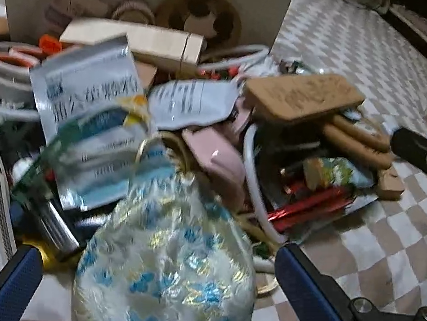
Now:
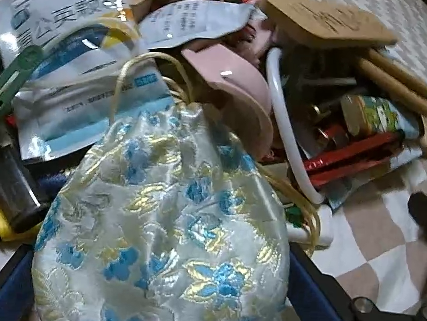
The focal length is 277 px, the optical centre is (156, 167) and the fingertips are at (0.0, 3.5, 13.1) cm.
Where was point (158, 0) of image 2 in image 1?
[160, 72]
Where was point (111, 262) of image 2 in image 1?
[134, 281]
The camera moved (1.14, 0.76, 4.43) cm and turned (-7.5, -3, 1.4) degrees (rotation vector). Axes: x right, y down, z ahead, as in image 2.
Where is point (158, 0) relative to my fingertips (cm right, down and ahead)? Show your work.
Match in image 1: (160, 72)
Lens distortion: too large to triangulate
Depth ~ 16.1 cm
Right of the camera ~ 0.1 cm
Down from the camera ~ -11.1 cm
Offset = (right, down, depth) - fingertips = (0.1, -11.1, 16.1) - (0.0, 3.5, 13.1) = (0.1, -14.6, 3.0) cm
Between the fingers? no
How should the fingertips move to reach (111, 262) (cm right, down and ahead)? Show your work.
Match in image 1: (134, 281)
Lens distortion: small
Corrected for the turn = (134, 281) rotated by (7.5, 3, -1.4) degrees = (151, 241)
Shift in x = 151 - 111 = 40 px
Pixels from centre = 151 - 156 = -5 px
Depth = (focal length * move right - pixels from centre * move ahead) / shift = (277 * 1.14 - (-5) * 4.43) / 40 = (315.78 - (-22.15)) / 40 = 337.93 / 40 = 8.4 cm
Right of the camera = (x - centre x) * depth / focal length = (111 - 156) * 8.4 / 277 = -1.4 cm
Down from the camera = (y - centre y) * depth / focal length = (262 - 167) * 8.4 / 277 = 2.9 cm
Offset = (right, down, depth) - fingertips = (-1.4, 2.9, 8.4) - (0.0, 3.5, 13.1) = (-1.4, -0.6, -4.7) cm
Between the fingers? maybe
